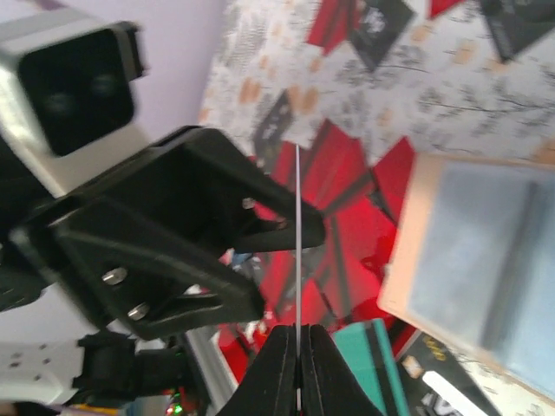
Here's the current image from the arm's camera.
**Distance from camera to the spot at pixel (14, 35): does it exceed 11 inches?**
no

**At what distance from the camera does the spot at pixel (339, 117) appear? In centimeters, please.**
approximately 33.0 centimeters

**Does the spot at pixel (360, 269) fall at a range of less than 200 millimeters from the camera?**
no

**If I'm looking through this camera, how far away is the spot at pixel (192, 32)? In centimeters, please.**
approximately 71.0 centimeters

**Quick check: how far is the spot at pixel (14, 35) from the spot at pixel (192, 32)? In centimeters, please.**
approximately 65.3 centimeters

